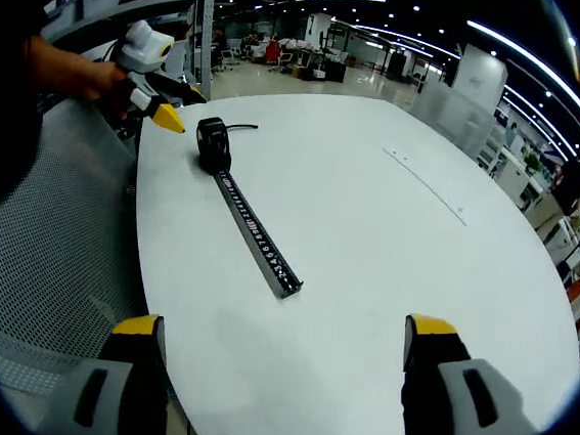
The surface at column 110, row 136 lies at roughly 288 millimetres from the camera.
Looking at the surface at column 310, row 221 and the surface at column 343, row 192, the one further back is the surface at column 343, row 192.
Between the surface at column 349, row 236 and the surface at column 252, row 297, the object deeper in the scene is the surface at column 349, row 236.
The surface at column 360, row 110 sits 755 millimetres from the camera.
